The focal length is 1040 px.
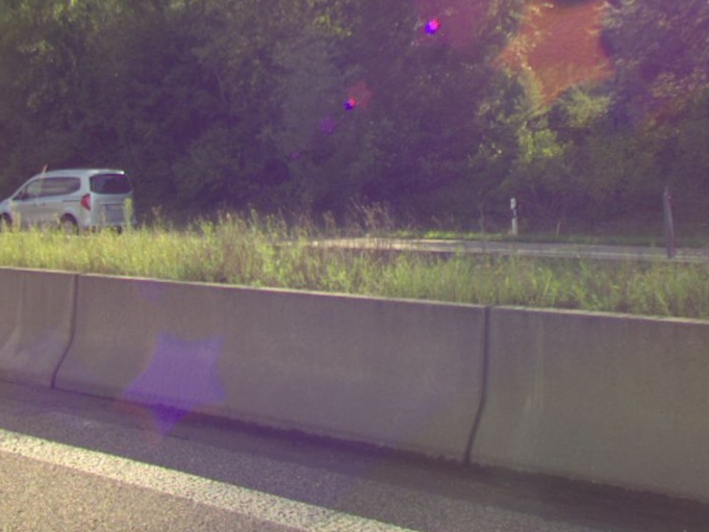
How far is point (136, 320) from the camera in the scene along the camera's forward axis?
23.8 ft

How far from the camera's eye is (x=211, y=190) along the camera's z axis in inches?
1381

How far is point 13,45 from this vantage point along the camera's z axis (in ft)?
139

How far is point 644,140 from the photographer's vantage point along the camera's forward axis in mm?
28170

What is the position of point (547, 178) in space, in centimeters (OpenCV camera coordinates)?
(519, -236, 2889)

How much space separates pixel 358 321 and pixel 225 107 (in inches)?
1275

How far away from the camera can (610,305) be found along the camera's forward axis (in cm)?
561

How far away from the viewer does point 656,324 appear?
515 centimetres

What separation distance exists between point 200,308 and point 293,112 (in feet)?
94.8

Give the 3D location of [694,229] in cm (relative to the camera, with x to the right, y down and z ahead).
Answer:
(817, -90, 2623)

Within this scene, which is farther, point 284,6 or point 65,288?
point 284,6

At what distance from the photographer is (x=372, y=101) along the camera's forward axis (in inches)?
1249

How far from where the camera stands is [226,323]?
267 inches

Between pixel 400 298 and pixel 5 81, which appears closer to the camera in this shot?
pixel 400 298

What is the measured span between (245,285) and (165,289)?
66 cm

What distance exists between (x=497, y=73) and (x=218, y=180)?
32.0ft

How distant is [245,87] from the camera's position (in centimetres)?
3825

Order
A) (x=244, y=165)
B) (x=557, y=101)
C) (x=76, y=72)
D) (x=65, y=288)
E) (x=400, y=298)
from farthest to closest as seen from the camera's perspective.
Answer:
1. (x=76, y=72)
2. (x=244, y=165)
3. (x=557, y=101)
4. (x=65, y=288)
5. (x=400, y=298)

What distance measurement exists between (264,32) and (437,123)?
6.18 m

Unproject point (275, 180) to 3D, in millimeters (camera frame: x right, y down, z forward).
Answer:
(-2769, -2867, 35686)

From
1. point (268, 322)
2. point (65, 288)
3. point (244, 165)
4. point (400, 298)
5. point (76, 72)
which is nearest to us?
point (400, 298)

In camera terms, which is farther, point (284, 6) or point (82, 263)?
point (284, 6)

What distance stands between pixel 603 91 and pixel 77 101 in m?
20.2
